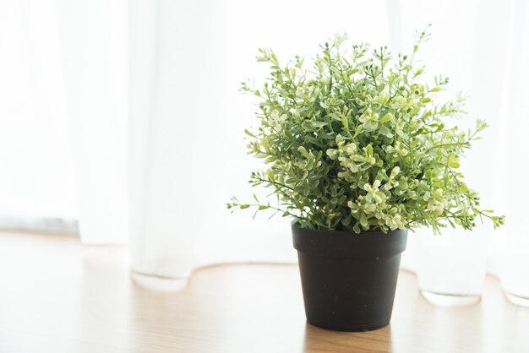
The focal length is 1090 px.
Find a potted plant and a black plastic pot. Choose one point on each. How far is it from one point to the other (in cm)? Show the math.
Potted plant: pixel (359, 171), depth ~ 87.0 cm
Black plastic pot: pixel (348, 276), depth ~ 90.4 cm
Gap across the image ~ 8.8 cm
Depth gap = 90.4 - 87.0 = 3.4 cm
Straight-line distance = sqrt(gap across the image**2 + depth gap**2) = sqrt(8.8**2 + 3.4**2) = 9.4 cm
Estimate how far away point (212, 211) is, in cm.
115.9
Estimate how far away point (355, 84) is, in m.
0.91
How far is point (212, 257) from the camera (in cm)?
117.4
